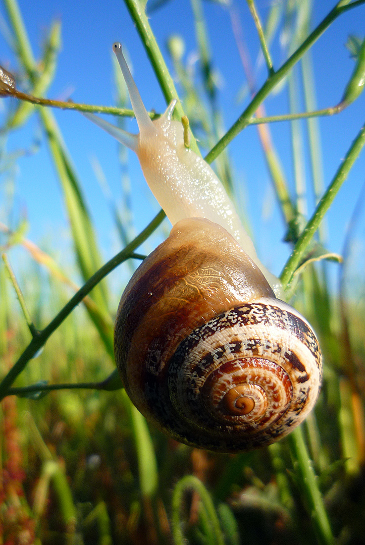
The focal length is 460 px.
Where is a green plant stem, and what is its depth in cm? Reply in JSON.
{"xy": [298, 115], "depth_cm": 5.5}
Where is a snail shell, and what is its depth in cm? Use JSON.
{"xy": [214, 344], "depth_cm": 5.5}
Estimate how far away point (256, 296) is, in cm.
6.0
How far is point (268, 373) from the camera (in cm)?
5.6
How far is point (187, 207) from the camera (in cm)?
7.1
